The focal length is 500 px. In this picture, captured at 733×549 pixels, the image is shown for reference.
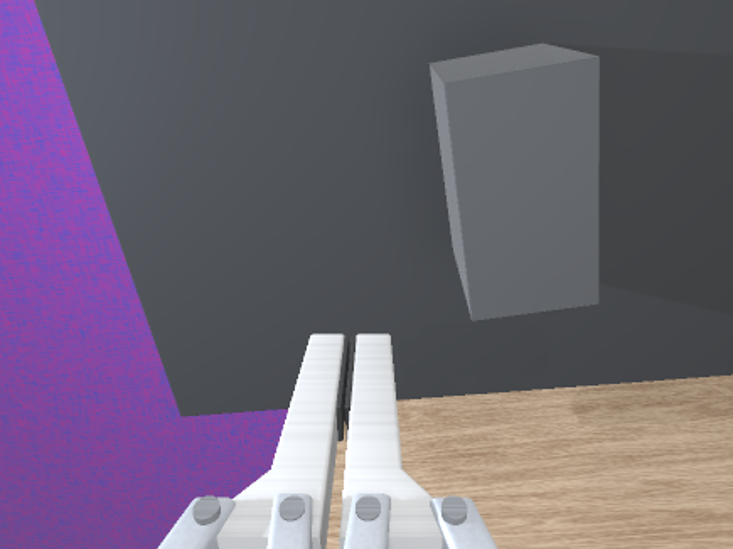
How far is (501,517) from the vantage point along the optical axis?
0.65m

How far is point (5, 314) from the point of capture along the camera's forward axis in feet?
4.14

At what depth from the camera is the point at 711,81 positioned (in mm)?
241

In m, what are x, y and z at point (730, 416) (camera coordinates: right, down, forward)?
(0.526, 0.199, 0.726)

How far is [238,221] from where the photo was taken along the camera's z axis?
0.955 feet

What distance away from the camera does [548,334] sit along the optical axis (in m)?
0.32

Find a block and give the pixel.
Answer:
(523, 177)

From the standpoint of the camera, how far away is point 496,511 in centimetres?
65.5

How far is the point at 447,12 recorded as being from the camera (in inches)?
9.10

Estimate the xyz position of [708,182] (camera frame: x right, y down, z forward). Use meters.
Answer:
(0.190, -0.052, 0.267)

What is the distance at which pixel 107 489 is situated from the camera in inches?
61.01

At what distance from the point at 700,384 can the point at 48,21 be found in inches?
36.15

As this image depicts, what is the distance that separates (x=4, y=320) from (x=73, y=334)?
16.5 cm
